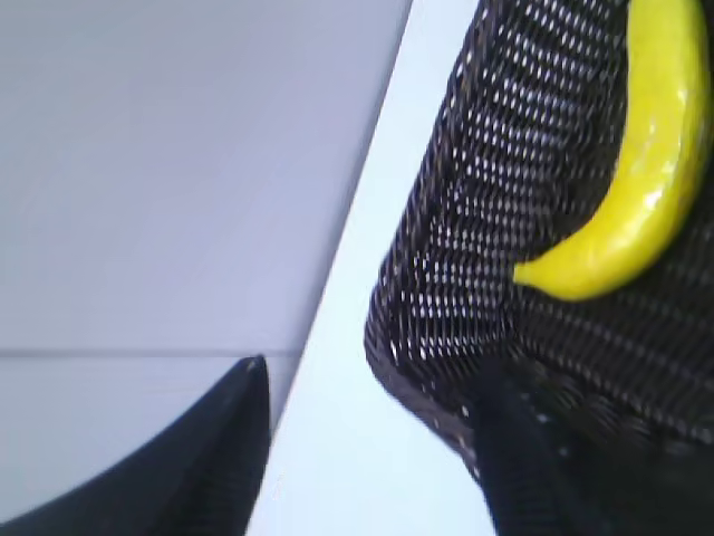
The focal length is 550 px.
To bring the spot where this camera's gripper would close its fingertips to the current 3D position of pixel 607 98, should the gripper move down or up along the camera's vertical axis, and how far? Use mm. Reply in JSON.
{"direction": "up", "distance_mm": 120}

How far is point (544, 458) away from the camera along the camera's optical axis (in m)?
0.080

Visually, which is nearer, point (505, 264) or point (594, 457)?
point (594, 457)

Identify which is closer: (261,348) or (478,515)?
(478,515)

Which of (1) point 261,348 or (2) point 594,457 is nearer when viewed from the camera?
(2) point 594,457

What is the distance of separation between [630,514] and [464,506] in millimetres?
260

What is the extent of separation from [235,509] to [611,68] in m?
0.309

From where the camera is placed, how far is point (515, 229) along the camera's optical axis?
32.1 centimetres

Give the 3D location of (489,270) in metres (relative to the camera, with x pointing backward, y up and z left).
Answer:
(-0.321, -0.011, -0.075)

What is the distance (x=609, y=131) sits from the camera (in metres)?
0.313

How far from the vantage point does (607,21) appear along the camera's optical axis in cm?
30.8

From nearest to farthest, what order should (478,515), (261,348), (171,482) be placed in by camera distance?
(171,482)
(478,515)
(261,348)

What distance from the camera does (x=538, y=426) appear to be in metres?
0.089

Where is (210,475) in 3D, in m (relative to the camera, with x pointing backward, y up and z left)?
(-0.080, -0.032, 0.022)

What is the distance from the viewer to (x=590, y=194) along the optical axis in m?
0.312

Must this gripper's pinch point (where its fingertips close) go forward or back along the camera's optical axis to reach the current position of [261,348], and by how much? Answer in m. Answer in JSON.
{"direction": "forward", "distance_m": 0.299}

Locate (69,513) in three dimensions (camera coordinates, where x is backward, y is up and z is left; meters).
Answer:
(-0.065, -0.030, 0.034)

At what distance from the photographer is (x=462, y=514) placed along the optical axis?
30.2cm

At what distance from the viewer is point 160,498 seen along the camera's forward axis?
0.223ft

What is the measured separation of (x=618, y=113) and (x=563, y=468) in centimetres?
28.3

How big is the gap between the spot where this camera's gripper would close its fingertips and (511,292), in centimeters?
22.0

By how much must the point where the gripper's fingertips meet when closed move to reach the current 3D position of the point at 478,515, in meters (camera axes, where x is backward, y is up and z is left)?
(-0.179, -0.110, -0.061)

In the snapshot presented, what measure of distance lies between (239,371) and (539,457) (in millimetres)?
58

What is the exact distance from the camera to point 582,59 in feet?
1.019

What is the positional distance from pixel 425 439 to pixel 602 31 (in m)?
0.253

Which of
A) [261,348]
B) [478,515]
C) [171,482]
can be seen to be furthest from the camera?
[261,348]
